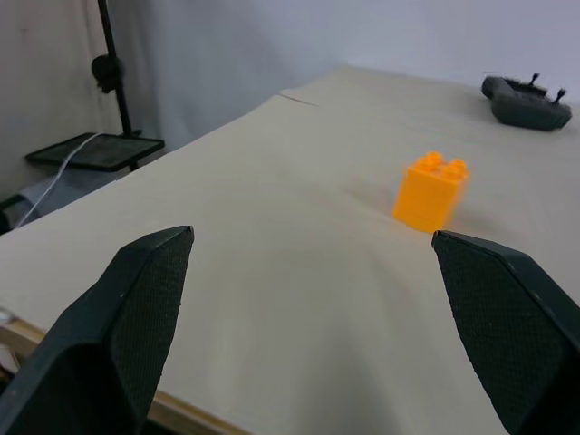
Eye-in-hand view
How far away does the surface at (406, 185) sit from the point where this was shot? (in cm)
About 21.5 centimeters
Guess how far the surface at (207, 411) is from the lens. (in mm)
About 112 millimeters
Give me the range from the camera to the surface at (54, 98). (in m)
About 0.858 meters
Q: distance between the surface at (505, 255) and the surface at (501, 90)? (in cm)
About 53.1 centimeters
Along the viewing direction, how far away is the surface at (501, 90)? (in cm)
About 50.1 centimeters
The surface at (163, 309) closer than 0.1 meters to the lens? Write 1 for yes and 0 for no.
1
